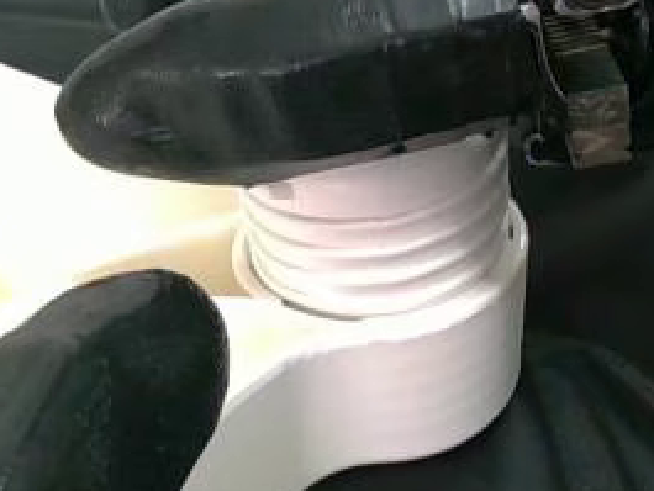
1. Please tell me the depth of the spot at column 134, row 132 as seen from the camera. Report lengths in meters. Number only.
0.136
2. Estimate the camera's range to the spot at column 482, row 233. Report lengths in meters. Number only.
0.173
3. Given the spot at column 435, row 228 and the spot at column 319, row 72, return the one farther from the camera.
spot at column 435, row 228
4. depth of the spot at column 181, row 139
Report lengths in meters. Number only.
0.135
